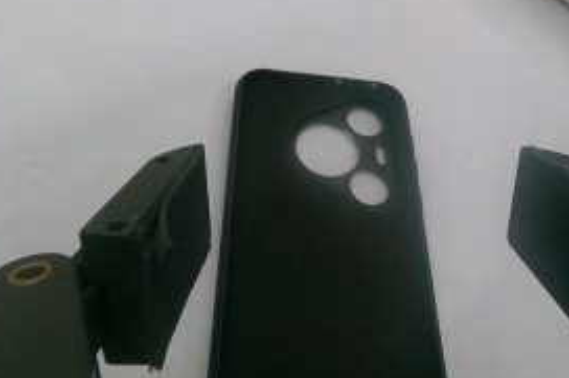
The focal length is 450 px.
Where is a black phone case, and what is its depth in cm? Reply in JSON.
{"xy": [327, 351], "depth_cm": 15.5}
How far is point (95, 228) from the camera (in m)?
0.070
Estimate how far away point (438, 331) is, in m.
0.165
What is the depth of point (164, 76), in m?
0.206
